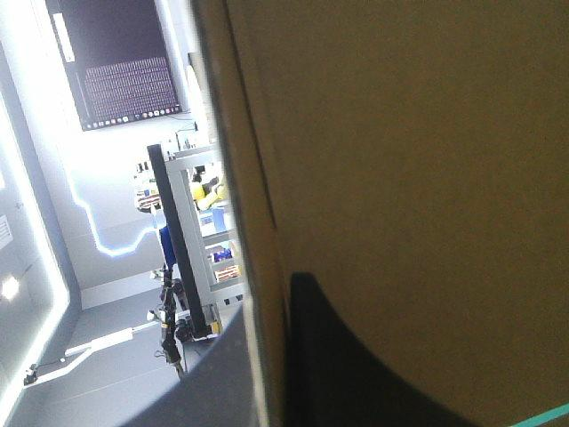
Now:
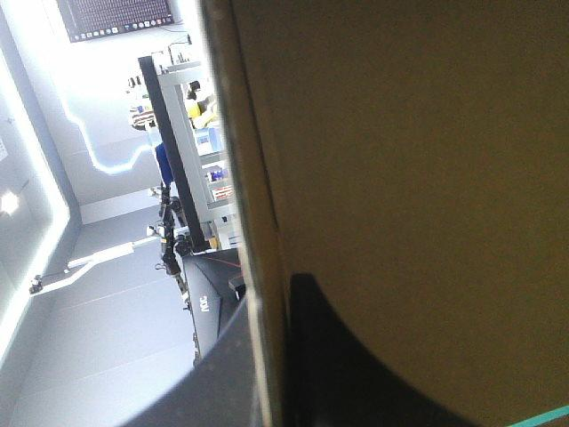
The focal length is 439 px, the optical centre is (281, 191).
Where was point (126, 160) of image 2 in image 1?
[130, 242]
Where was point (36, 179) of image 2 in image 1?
[39, 263]
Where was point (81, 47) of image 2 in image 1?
[92, 135]
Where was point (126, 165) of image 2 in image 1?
[129, 248]
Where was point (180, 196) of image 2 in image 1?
[183, 278]
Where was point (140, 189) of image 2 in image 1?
[142, 271]
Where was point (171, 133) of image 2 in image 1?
[175, 216]
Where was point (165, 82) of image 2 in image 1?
[172, 167]
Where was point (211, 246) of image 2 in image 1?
[212, 331]
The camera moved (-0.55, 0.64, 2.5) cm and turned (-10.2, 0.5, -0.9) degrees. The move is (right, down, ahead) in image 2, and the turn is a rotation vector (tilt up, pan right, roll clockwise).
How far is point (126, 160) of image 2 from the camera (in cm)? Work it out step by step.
In image 1: (130, 242)
Lens distortion: small
Corrected for the turn = (130, 242) rotated by (10.2, -0.5, 0.9) degrees = (126, 161)
Disparity in y = 161 - 160 = 1 px, too small to triangulate
Estimated depth ~ 531.2 cm
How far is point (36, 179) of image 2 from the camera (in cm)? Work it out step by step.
In image 1: (39, 263)
Lens distortion: small
Corrected for the turn = (39, 263) rotated by (10.2, -0.5, 0.9) degrees = (37, 181)
Disparity in y = 181 - 179 = 2 px, too small to triangulate
Estimated depth ~ 469.5 cm
